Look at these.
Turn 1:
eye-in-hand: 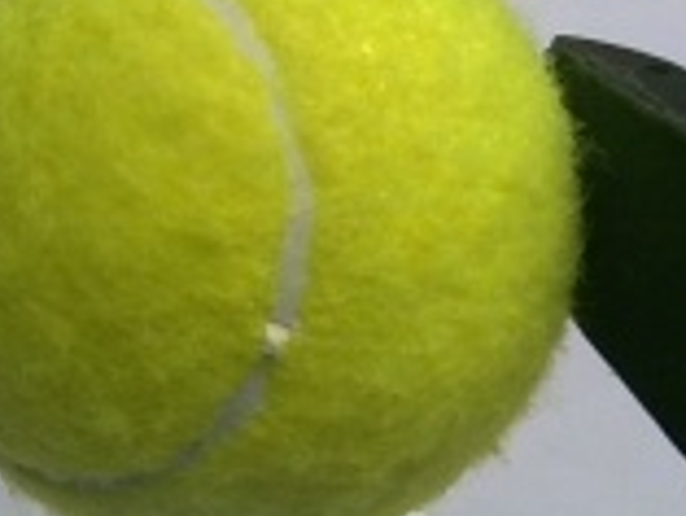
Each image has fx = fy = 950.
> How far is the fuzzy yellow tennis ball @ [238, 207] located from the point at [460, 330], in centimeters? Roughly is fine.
2
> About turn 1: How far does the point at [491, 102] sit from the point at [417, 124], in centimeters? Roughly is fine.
1
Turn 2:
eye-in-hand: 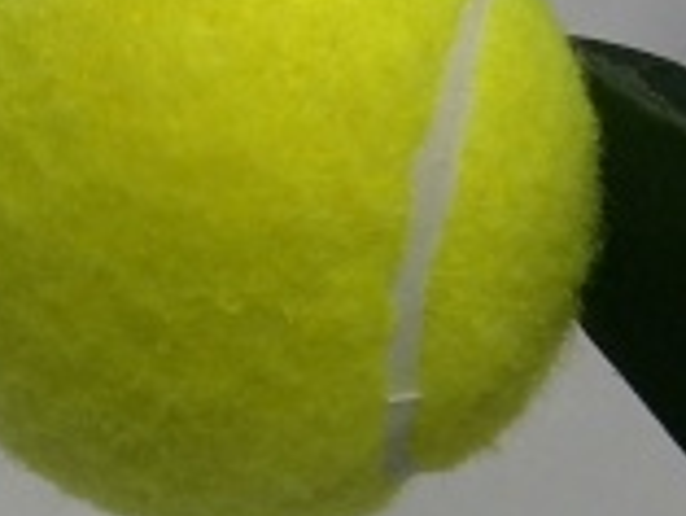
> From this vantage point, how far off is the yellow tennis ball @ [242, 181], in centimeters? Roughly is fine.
8
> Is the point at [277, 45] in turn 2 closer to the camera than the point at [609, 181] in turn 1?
Yes.
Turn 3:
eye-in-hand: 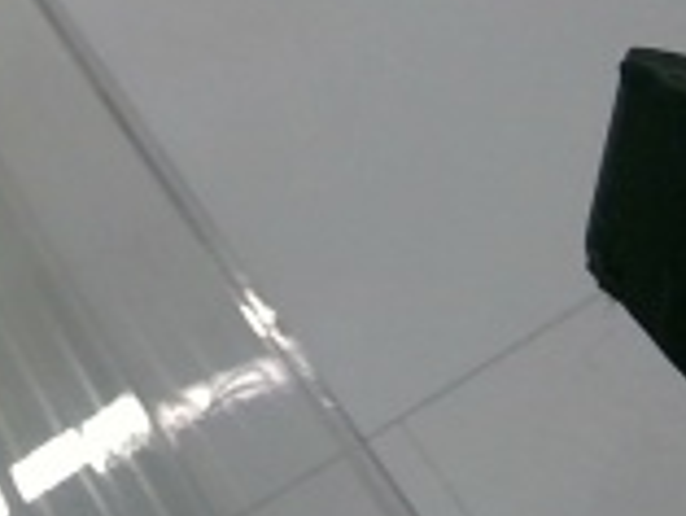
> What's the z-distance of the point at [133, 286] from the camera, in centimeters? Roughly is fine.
21
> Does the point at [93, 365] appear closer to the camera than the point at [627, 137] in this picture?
No.
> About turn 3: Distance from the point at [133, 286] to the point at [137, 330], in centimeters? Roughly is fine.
1
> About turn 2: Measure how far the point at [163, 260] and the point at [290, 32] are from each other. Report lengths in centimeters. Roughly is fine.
2
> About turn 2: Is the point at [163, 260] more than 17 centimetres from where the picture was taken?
No.
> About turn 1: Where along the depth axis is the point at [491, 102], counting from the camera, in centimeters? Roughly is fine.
9
